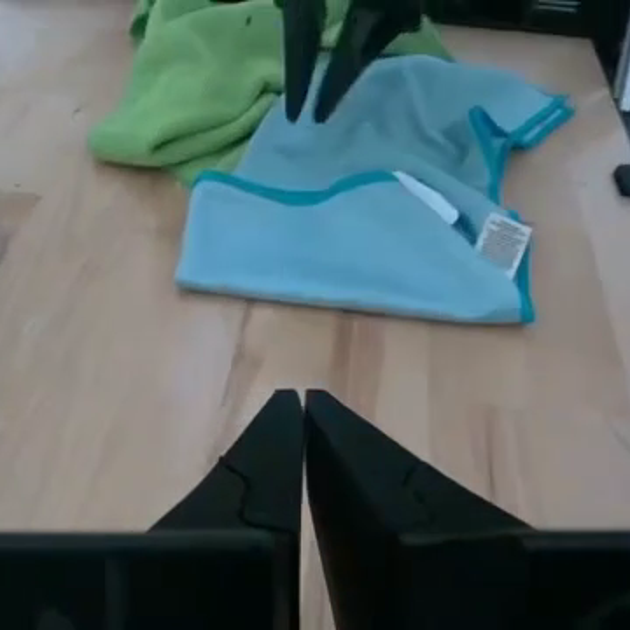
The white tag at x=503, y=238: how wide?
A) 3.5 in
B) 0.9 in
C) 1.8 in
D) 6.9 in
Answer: B)
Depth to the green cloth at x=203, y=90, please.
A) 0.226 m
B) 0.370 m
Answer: B)
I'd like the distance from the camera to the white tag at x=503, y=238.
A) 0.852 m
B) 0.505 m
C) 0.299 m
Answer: C)
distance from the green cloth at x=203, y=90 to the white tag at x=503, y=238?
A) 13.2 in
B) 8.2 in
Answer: B)
